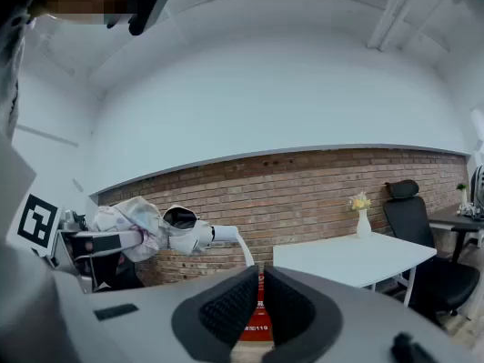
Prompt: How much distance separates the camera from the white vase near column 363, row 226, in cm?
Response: 81.9cm

